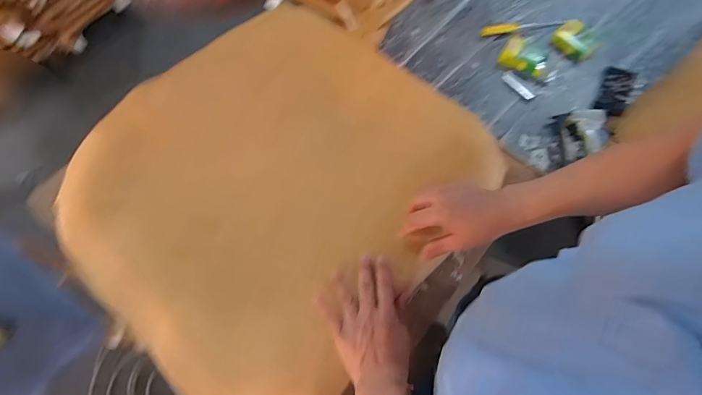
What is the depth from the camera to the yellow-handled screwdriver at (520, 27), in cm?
124.7
